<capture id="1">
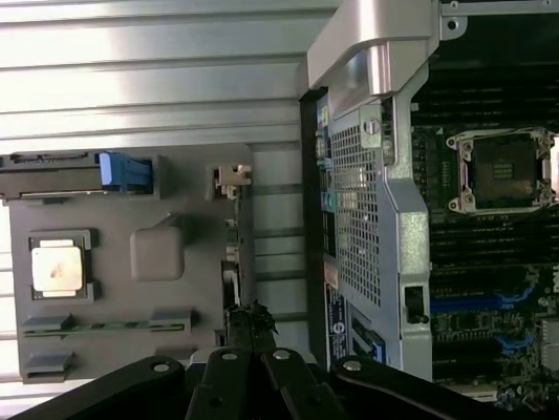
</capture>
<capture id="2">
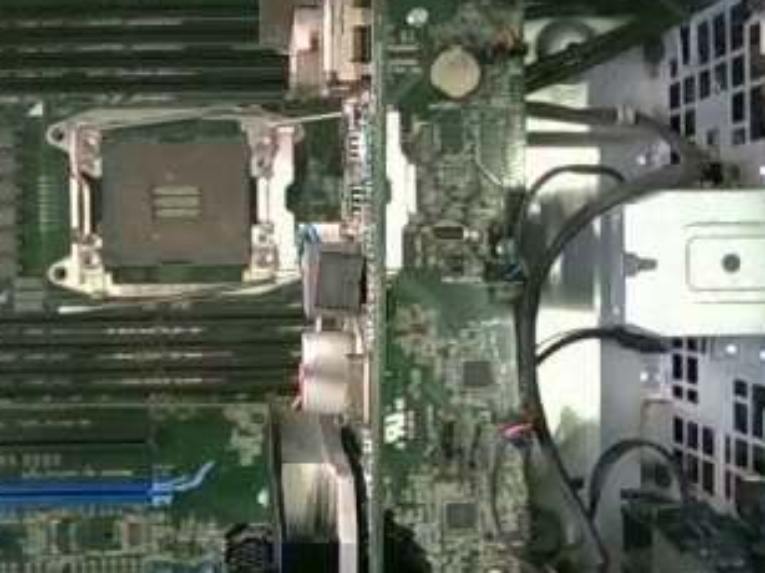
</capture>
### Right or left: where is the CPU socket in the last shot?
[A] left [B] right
A

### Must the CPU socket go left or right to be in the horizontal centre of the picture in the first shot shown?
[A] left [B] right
A

